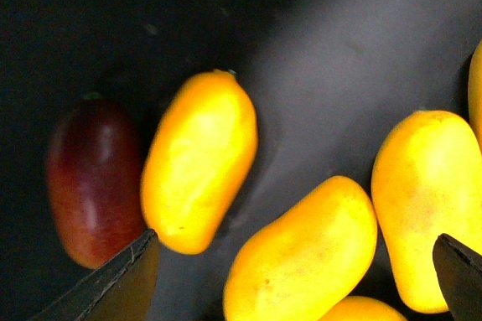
How far is the fingertip position from the big orange-yellow mango seen at (429, 183) in cm? Format: JSON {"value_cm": 10.8}
